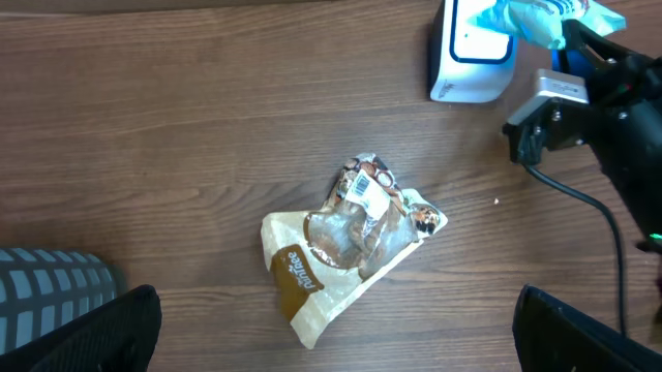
Measured left/right from the fingertips, the white label near (366, 194) sits 3.8cm right.
In this image, the pale green packet near (524, 19) sits on the gripper's right.
Along the tool axis, the pale green packet near (524, 19) sits beyond the tool tip by 28.0cm.
In the gripper frame, the vertical correction needed to align with the pale green packet near (524, 19) is 7.7cm up.
